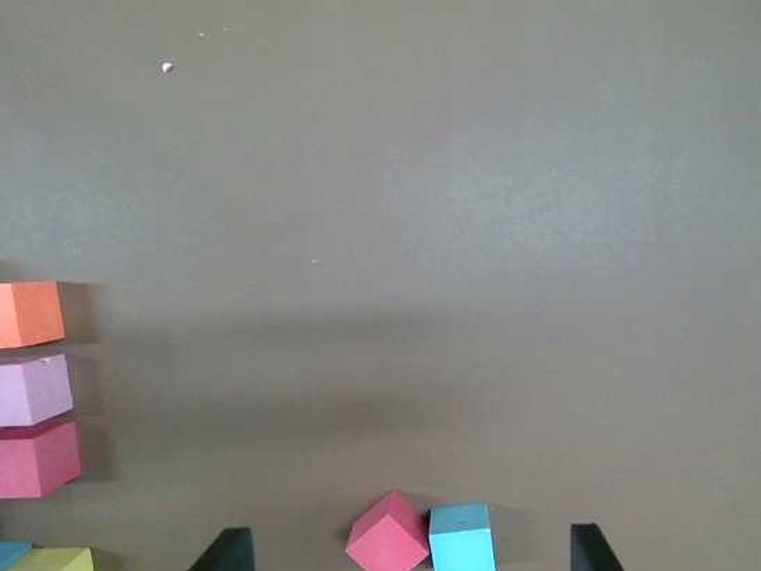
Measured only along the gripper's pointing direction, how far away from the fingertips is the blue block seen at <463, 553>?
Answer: 352 millimeters
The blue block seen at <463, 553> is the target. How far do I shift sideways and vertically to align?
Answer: right by 28 millimeters, down by 199 millimeters
